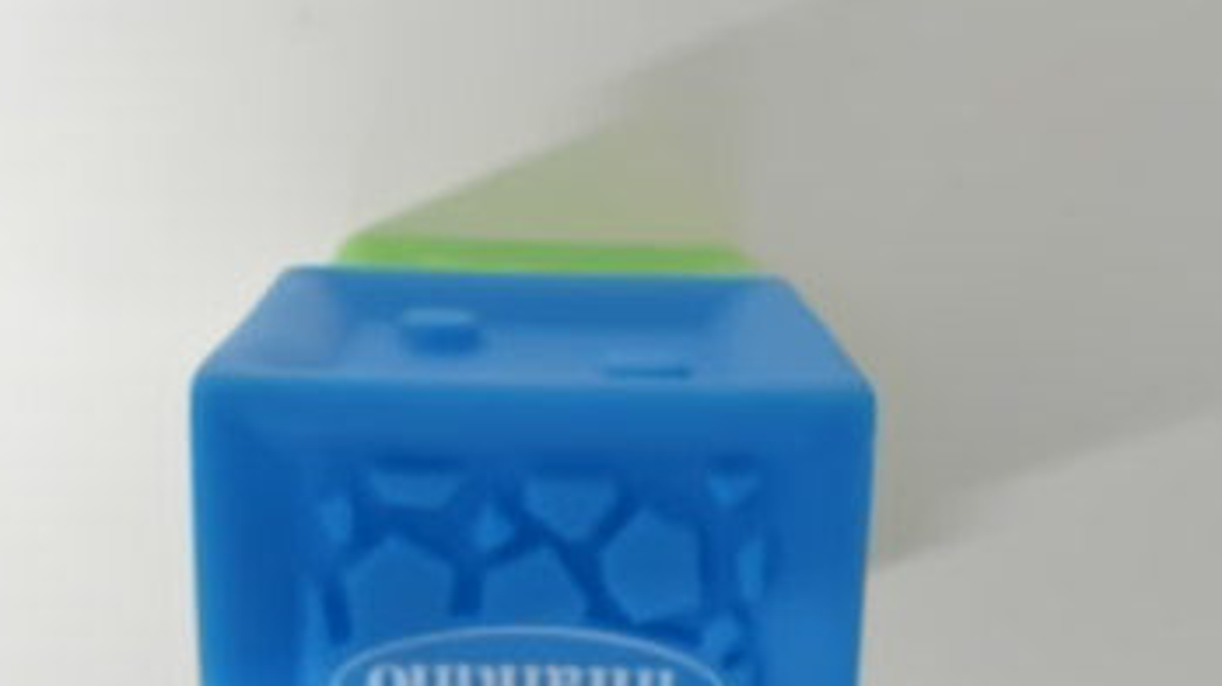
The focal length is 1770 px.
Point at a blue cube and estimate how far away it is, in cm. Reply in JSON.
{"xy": [533, 523], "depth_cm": 14.3}
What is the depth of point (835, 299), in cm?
24.0
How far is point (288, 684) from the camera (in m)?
0.14
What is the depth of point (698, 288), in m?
0.22
